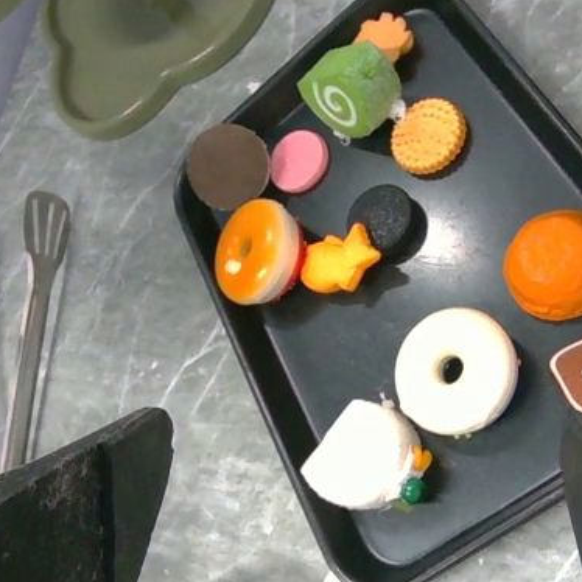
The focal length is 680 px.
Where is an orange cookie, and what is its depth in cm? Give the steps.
Location: (430, 134)
Edge pixels: (406, 168), (452, 104)
Apparent span = √((452 − 406)² + (168 − 104)²) = 79 px
Actual span ≈ 4.8 cm
Depth = focal length × actual span / apparent span = 680 × 4.8 / 79 = 41.3 cm
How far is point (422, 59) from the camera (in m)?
0.442
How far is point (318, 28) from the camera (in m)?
0.493
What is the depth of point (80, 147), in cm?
59.6
